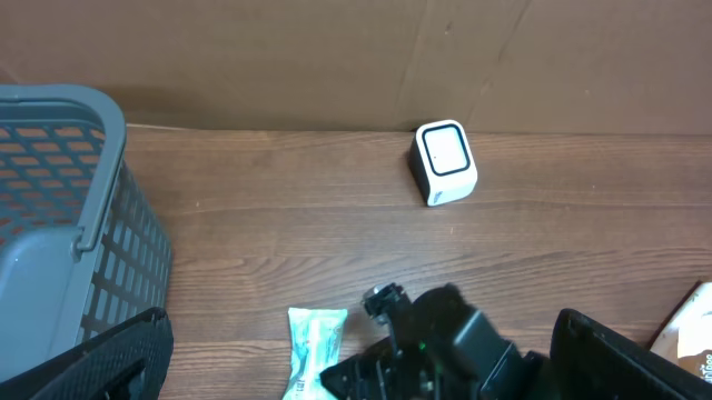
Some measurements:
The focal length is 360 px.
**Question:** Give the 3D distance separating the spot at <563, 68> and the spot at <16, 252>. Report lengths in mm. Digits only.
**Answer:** 910

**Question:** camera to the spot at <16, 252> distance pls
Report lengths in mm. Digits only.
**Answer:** 539

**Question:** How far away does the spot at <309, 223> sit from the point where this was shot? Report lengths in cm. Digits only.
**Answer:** 60.6

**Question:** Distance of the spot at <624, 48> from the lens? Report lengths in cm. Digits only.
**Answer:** 56.4

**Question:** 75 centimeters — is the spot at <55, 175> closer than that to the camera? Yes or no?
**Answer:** yes

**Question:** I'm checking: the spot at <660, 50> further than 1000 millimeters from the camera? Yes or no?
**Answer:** no

